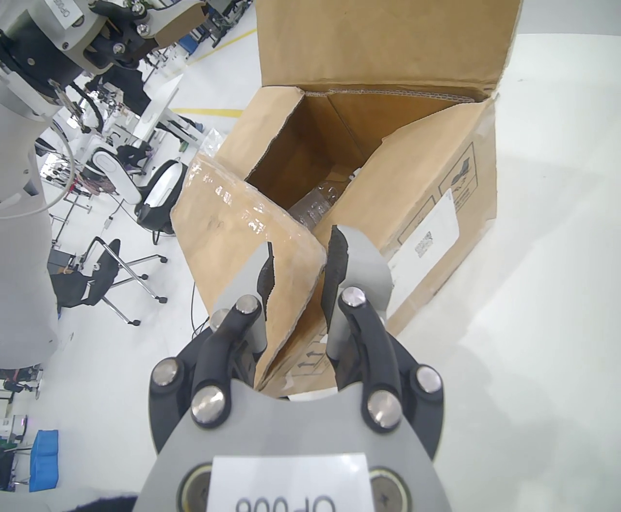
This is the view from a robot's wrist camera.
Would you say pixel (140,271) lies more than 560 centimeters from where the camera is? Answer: no
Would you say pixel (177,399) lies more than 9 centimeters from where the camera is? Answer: no
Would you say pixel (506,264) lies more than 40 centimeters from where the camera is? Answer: no
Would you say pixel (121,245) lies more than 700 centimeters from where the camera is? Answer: no
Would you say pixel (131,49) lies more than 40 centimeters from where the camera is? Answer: no
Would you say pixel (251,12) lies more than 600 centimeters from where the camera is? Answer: no
